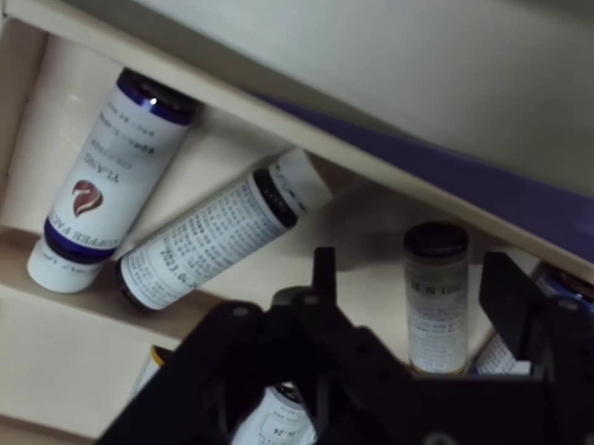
Prompt: Please report the distance between the lens and the spot at column 39, row 332. Use inches.
Response: 7.4 inches or so.

Prompt: What distance is the spot at column 249, row 323 from the camera at? Use inches.
Response: 4.4 inches or so.

Prompt: How much distance separates the camera from the spot at column 231, row 262? Use inches.
Response: 6.2 inches or so.

Prompt: Ranking the spot at column 114, row 290 and the spot at column 151, row 170 by distance from the camera, which comes out farther?
Response: I think the spot at column 114, row 290.

Prompt: What depth would a depth sensor at the camera report for the spot at column 499, row 48? Use inches.
Response: I'd estimate 6.1 inches.

Prompt: Give me the range from the camera to the spot at column 485, row 222. Use inches.
Response: 6.1 inches from the camera.

